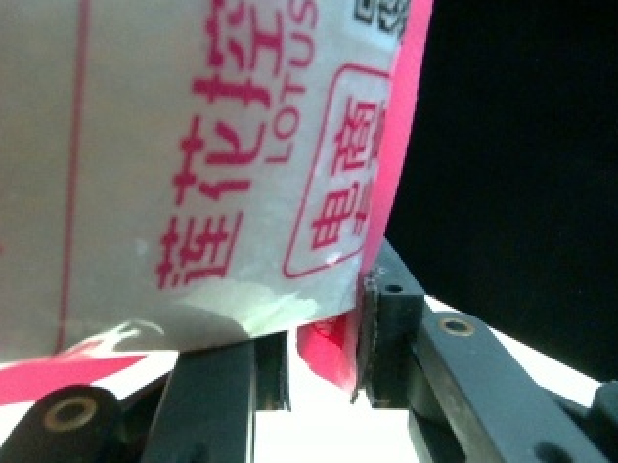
pixel 345,360 depth estimate: 88mm
measured depth of the printed plastic bag at 157,172: 49mm
range to pixel 441,325: 75mm
pixel 441,325 / the printed plastic bag at 157,172 distance: 53mm
pixel 241,239 depth estimate: 60mm
camera proximity pixel 446,284 vs pixel 353,208: Pixel 353,208
